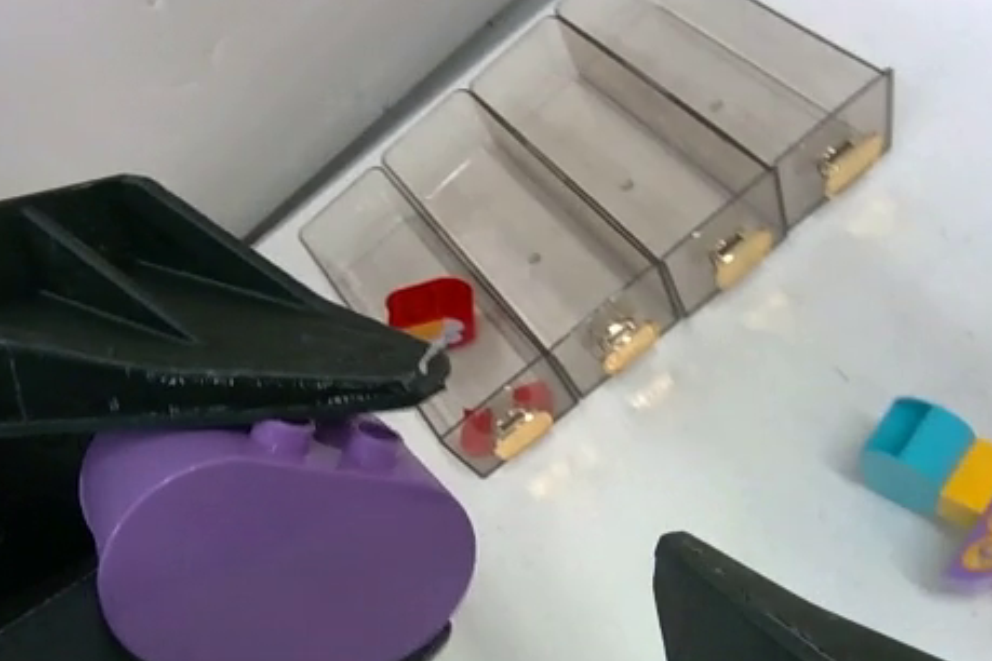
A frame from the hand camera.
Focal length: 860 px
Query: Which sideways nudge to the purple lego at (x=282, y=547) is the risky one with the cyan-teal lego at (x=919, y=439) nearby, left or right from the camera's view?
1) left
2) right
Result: 2) right
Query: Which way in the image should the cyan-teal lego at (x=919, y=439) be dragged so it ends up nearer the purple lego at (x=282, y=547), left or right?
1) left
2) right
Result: 1) left
